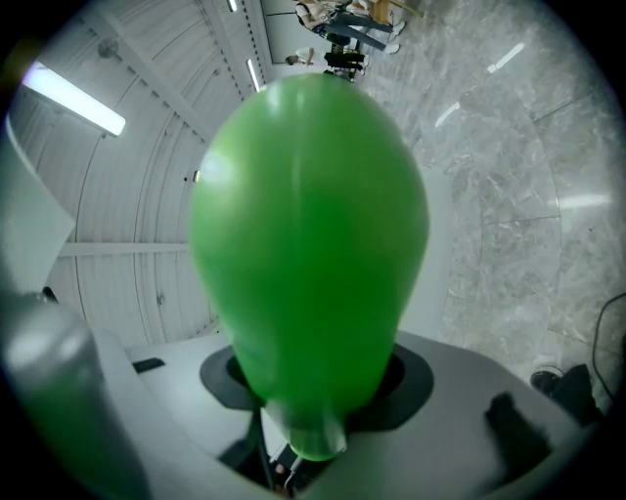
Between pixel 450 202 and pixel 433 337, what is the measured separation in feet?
2.839

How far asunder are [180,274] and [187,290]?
339 mm

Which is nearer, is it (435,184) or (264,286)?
(264,286)

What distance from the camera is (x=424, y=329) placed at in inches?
28.15

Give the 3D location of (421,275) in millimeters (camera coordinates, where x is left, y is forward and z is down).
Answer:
(-583, 709, 144)

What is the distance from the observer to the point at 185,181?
1737 millimetres

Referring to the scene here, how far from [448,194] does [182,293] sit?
3428 mm

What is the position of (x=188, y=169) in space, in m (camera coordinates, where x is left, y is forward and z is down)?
(2.048, 1.765, -1.299)

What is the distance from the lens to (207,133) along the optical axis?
179.0 cm

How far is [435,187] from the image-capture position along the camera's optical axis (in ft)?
2.304

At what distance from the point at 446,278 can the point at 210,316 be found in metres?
3.803

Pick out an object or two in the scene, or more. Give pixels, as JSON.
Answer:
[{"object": "bottle", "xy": [308, 235]}]

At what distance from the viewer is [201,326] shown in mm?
2262

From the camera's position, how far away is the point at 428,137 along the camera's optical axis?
2.735ft

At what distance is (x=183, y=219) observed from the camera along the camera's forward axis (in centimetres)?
181.6

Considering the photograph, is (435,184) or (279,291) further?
(435,184)

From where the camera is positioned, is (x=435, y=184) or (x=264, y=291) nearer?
(x=264, y=291)

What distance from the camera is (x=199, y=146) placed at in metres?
1.859
